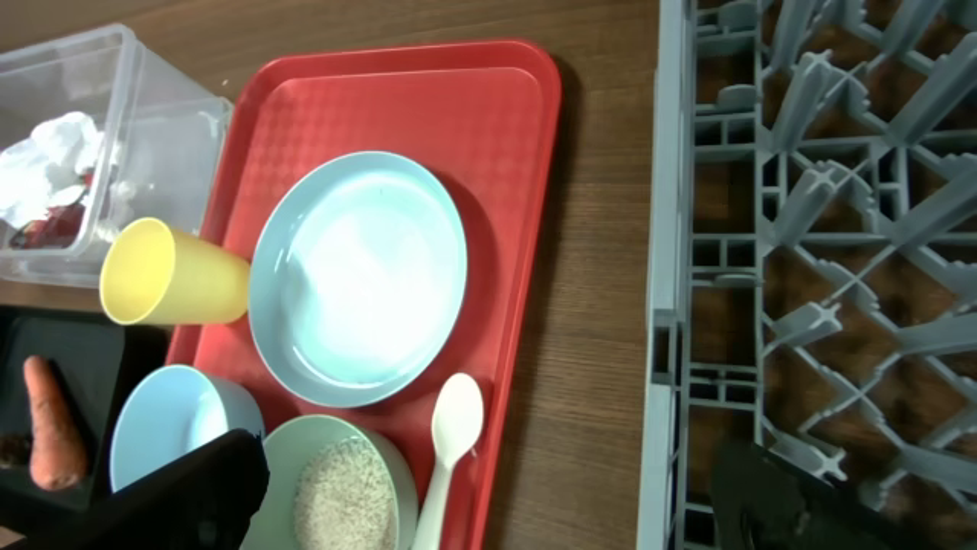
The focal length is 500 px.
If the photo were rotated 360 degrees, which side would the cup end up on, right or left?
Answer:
left
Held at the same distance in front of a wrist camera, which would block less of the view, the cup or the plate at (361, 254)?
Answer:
the cup
